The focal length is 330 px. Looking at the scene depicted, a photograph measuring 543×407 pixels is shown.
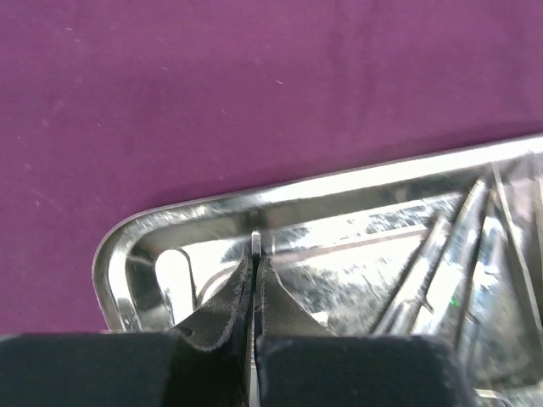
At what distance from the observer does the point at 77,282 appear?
157 mm

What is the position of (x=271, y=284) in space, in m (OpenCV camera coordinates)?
(-0.002, 0.025, 0.107)

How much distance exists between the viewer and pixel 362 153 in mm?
146

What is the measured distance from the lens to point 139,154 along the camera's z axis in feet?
0.472

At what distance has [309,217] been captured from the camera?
151 mm

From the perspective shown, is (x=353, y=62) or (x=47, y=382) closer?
(x=47, y=382)

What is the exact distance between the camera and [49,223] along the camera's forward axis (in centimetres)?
15.0

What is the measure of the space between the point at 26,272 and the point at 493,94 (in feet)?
0.746

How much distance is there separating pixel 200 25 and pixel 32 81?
0.245 ft

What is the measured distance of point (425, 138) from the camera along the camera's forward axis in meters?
0.145

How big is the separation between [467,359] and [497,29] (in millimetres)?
159

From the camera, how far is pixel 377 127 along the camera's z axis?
0.471ft

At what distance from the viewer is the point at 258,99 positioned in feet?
0.461

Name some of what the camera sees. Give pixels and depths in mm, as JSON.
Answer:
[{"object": "thin silver instrument", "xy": [255, 241], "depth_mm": 152}]

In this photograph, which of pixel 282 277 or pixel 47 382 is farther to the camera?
pixel 282 277

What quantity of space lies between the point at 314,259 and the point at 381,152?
0.057 meters

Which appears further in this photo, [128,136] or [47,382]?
[128,136]

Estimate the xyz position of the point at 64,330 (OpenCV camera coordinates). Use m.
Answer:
(-0.106, 0.062, 0.163)
